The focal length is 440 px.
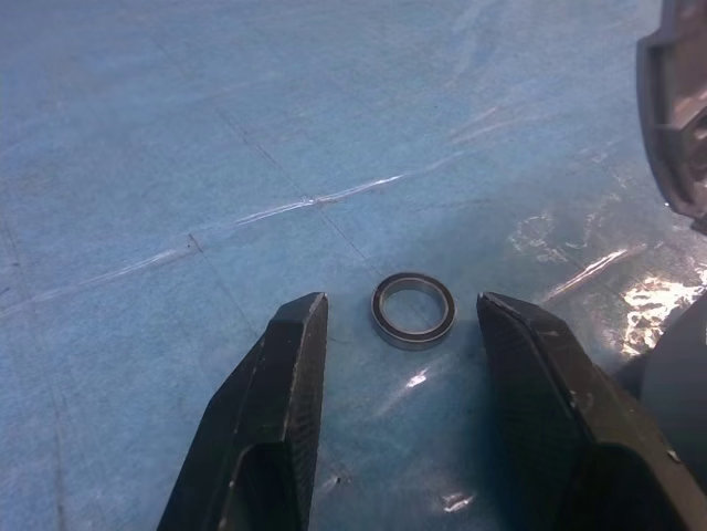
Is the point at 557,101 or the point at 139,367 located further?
the point at 557,101

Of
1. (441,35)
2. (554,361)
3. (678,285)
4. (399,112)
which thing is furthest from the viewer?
(441,35)

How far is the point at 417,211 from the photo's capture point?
133mm

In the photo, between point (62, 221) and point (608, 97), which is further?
point (608, 97)

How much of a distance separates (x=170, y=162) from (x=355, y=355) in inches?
3.64

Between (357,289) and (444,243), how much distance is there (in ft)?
0.099

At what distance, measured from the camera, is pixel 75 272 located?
115 millimetres

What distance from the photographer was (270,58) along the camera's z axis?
0.189 meters

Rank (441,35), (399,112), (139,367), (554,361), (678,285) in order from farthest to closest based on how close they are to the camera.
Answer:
(441,35) > (399,112) > (678,285) > (139,367) > (554,361)

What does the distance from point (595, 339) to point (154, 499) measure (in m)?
0.105

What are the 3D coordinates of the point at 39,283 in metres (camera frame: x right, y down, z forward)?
(-0.083, 0.004, 0.113)

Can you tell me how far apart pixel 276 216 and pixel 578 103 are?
5.41 inches

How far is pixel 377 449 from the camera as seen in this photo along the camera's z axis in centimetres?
8.8

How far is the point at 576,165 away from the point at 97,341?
0.158 m

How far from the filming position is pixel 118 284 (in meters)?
0.112

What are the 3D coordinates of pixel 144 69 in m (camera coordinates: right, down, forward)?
(-0.088, -0.083, 0.180)

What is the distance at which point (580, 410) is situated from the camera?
0.216 feet

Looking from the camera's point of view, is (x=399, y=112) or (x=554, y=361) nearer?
(x=554, y=361)

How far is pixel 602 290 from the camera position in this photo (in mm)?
118

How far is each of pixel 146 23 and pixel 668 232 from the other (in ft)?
0.773

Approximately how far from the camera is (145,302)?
0.109 meters

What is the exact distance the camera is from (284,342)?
0.275ft

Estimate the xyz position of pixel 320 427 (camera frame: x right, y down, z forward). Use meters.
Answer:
(-0.007, 0.033, 0.090)
